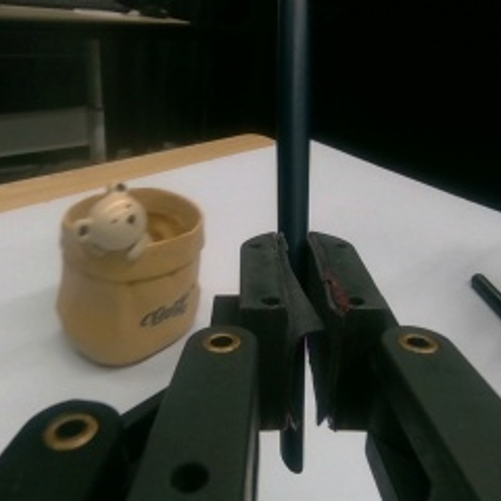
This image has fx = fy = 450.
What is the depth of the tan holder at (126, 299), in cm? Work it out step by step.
True size ≈ 7.2 cm
Edges: (63, 272), (196, 281)
Size in the image = √((196 - 63)² + (281 - 272)²) = 133 px
Depth = focal length × true size / size in the image = 450 × 7.2 / 133 = 24.4 cm
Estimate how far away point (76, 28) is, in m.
1.12
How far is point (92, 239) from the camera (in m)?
0.21
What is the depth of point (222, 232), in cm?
40.6
